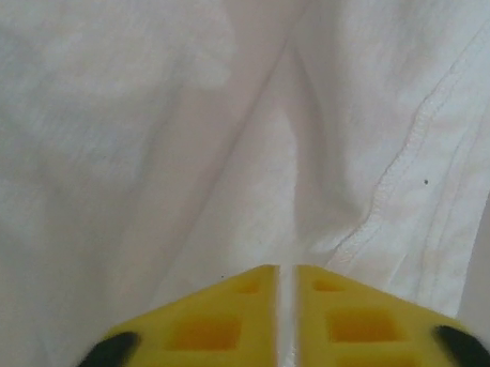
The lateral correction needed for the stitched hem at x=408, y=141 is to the right.
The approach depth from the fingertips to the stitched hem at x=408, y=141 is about 5.9 centimetres.
